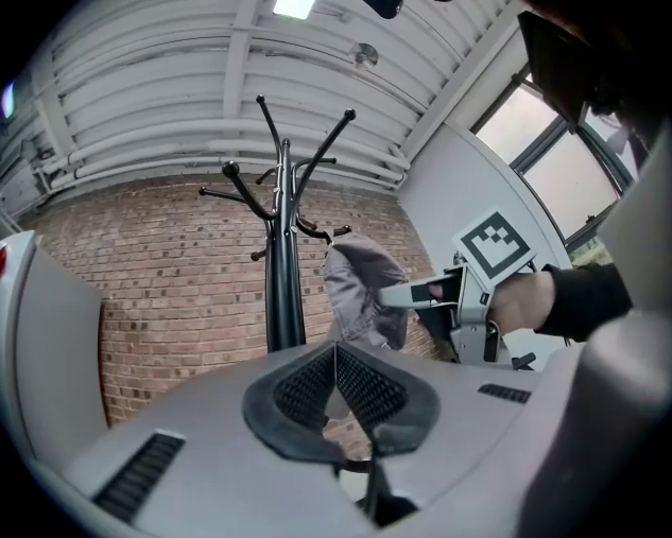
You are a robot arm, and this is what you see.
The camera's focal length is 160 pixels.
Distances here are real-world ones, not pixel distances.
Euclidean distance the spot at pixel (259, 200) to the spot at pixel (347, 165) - 85 cm
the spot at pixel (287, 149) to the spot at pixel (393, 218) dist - 157 cm
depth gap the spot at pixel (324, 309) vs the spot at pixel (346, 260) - 70 cm
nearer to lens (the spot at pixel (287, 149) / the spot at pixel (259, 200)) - The spot at pixel (287, 149)
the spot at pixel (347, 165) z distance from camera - 132 cm
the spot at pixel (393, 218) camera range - 169 cm
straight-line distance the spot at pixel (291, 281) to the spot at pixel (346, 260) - 8 cm
